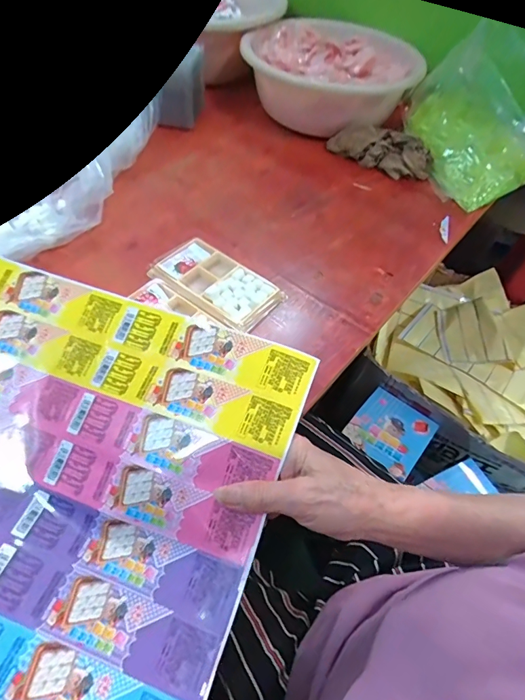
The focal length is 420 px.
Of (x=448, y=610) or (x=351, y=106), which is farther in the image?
(x=351, y=106)

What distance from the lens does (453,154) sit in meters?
0.596

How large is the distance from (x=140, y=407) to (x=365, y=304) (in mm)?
274

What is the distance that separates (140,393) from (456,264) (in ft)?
4.966

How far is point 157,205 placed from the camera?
0.545 meters

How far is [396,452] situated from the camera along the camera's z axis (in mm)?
813

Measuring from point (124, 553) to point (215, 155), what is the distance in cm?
54.5

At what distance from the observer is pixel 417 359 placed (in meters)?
0.975

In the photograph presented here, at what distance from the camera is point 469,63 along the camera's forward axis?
1.741ft

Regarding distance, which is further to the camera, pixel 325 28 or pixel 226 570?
pixel 325 28

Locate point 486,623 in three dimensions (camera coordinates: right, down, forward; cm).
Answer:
(13.1, 16.0, 24.7)

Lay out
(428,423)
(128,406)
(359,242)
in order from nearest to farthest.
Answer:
(128,406), (359,242), (428,423)

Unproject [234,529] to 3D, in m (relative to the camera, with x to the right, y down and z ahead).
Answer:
(-0.020, 0.128, 0.301)

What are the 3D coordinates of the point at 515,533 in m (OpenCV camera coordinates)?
(0.178, 0.129, 0.296)

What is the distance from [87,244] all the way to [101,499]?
1.040 ft

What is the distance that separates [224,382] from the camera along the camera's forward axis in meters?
0.326

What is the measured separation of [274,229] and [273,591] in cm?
43.3

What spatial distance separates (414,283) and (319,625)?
37.1 centimetres

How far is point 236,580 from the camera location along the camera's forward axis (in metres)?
0.288

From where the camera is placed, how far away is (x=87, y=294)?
37.5cm

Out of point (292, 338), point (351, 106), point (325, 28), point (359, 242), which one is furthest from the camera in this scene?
point (325, 28)

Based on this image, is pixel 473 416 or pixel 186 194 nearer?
pixel 186 194

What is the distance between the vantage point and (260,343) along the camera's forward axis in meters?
0.335
